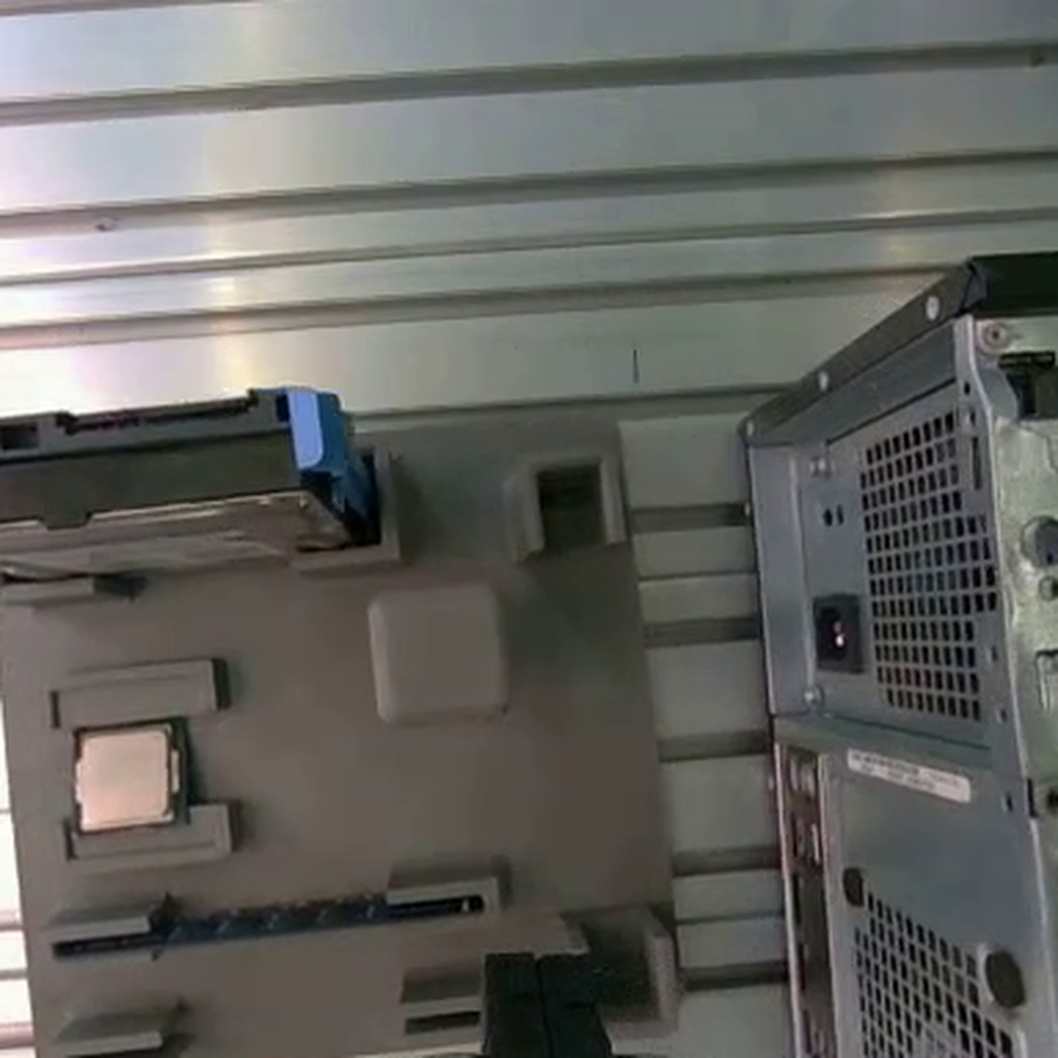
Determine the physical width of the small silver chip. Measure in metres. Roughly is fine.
0.03
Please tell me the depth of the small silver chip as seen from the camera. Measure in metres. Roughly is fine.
0.36
